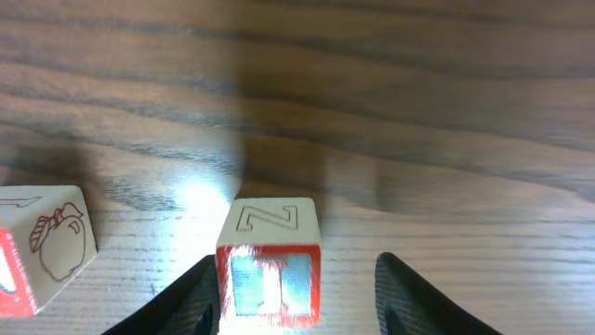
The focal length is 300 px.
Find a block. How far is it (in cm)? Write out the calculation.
Position in the image: (48, 249)
Edge pixels: (48, 186), (48, 301)
Size in the image = 301 - 186 = 115 px
Real size ≈ 3.8 cm
Depth = focal length * real size / size in the image = 300 * 3.8 / 115 = 9.9 cm
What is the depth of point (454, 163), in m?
0.109
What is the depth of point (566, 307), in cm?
13.1
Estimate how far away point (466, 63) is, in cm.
9.8
